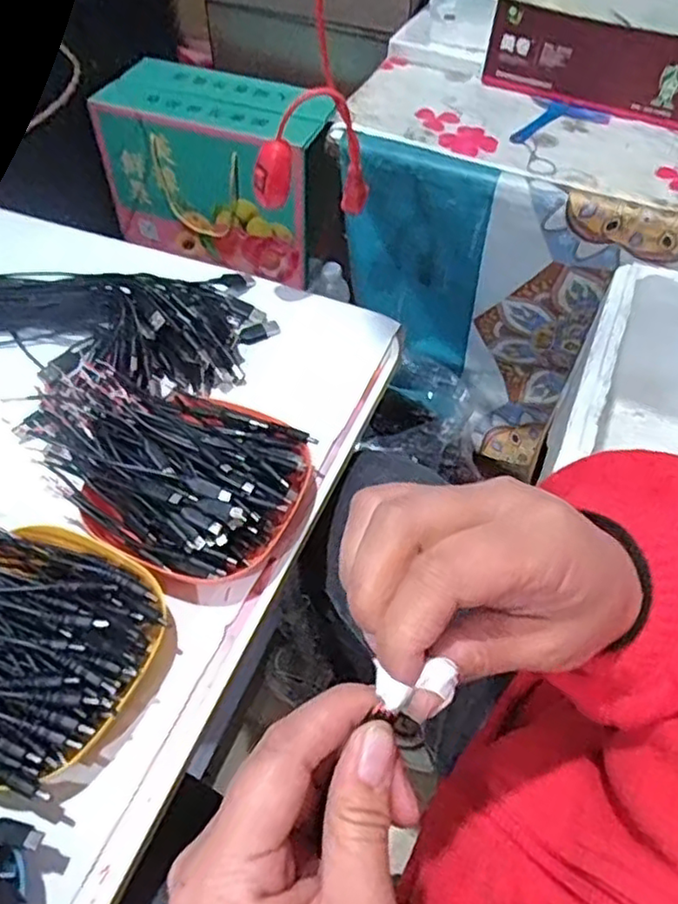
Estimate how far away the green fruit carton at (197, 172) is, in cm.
101.9
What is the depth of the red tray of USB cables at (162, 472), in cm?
45.5
